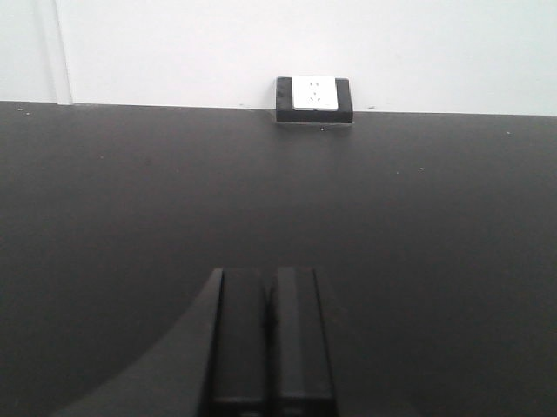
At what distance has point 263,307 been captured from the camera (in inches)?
3.80

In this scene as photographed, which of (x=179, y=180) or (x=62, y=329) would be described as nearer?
(x=62, y=329)

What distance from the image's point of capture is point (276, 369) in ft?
0.269

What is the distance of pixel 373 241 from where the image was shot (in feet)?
1.505

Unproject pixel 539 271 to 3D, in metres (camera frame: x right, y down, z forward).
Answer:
(0.264, 0.081, 0.422)

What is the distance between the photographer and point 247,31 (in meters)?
0.834

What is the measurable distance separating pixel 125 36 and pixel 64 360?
682 millimetres

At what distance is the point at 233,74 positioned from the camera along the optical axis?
870mm

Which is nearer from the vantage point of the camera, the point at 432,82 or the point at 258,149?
the point at 258,149

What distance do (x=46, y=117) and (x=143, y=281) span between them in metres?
0.550

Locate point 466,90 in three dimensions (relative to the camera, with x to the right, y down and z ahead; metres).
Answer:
(0.406, -0.202, 0.891)

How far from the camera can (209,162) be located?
25.11 inches

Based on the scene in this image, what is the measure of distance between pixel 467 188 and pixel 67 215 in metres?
0.508

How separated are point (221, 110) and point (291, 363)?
822mm

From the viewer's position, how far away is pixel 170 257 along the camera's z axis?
42.3cm

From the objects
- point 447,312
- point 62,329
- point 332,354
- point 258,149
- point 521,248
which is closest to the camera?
point 332,354

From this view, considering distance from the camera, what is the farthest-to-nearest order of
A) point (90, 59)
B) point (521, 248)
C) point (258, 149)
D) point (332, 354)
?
1. point (90, 59)
2. point (258, 149)
3. point (521, 248)
4. point (332, 354)

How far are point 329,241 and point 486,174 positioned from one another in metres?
0.318

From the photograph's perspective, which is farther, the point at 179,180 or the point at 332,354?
the point at 179,180

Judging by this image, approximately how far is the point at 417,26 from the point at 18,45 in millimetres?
768

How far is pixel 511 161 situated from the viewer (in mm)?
678

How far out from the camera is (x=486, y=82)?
0.884m

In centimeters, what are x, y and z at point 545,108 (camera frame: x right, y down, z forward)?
(58.3, -17.0, 91.2)
